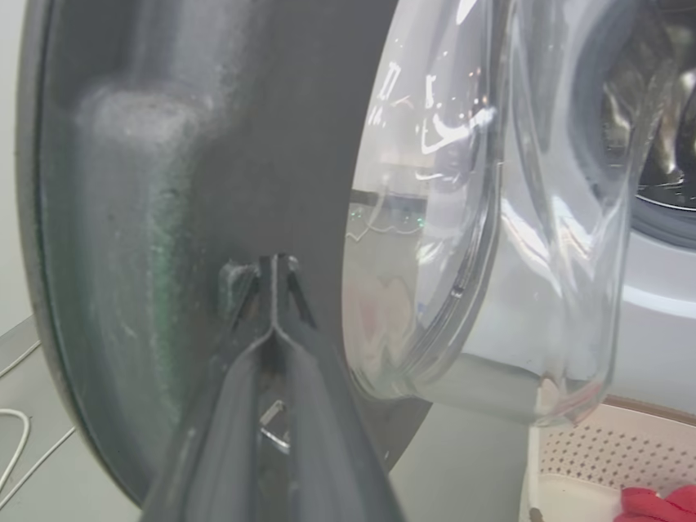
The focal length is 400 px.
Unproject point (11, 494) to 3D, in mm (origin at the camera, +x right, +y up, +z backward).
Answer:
(-436, -310, -462)

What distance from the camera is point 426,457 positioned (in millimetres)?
635

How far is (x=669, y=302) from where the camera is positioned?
54.1 centimetres

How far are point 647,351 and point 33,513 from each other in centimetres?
80.8

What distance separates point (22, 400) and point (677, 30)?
0.970m

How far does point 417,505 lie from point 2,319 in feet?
2.403

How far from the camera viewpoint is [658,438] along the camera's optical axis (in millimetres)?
537

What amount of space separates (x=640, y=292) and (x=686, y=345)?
0.291 ft

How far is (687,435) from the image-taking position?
52.4 cm

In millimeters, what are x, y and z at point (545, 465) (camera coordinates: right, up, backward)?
(253, -266, -572)

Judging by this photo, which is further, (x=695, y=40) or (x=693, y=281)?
(x=693, y=281)

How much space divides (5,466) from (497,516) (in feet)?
2.193

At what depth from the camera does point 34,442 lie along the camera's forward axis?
0.520m

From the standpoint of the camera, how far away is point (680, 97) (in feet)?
1.493

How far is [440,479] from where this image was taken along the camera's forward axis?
60.8cm

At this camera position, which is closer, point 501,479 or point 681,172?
point 681,172

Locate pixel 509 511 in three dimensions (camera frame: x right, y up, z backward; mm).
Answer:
(208, -328, -569)

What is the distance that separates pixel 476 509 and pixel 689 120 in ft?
1.733

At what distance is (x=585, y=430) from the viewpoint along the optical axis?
0.555 metres

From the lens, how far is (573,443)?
0.562 m
